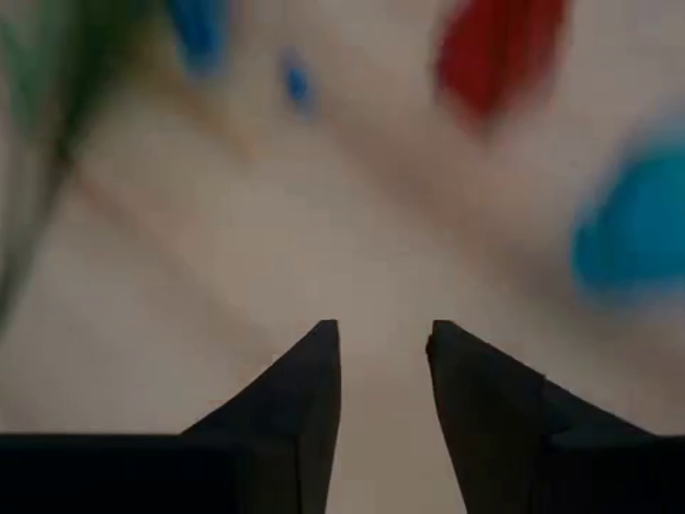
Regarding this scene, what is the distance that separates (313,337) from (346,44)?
0.822 ft

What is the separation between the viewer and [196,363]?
10.45 inches

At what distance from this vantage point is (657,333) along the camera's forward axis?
23.3 cm

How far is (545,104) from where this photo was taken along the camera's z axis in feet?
0.870

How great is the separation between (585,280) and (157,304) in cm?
24.1

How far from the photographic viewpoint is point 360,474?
0.240m

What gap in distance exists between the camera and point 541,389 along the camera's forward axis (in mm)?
71

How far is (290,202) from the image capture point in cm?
27.7

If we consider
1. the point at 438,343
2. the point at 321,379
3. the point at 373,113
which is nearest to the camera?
the point at 321,379

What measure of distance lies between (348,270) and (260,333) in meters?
0.061

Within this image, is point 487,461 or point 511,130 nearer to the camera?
point 487,461

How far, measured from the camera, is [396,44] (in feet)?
0.942

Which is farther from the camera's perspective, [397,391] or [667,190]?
[397,391]

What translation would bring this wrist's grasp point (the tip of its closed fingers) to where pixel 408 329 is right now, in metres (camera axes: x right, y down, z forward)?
(0.025, 0.020, 0.143)

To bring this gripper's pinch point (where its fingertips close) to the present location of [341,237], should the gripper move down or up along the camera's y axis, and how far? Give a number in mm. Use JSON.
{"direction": "up", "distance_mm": 30}

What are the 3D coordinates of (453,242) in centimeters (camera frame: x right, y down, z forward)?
(6.1, -0.8, 25.7)

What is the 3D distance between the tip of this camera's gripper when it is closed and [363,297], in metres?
0.150

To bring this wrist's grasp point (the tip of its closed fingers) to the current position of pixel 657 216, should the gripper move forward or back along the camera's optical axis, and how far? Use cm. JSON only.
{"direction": "forward", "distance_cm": 6.8}

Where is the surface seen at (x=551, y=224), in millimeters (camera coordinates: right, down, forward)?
(114, -17, 251)

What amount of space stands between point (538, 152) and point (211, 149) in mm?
195

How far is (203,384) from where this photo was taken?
262 mm

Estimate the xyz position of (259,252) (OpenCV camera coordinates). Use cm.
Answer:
(-4.9, -0.3, 27.3)

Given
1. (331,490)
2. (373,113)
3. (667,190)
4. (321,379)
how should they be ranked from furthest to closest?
1. (373,113)
2. (331,490)
3. (667,190)
4. (321,379)

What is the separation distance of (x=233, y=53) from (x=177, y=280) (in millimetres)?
152

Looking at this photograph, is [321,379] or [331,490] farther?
[331,490]

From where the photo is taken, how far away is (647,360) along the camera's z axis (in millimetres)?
231

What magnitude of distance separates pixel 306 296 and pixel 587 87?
20.0 cm
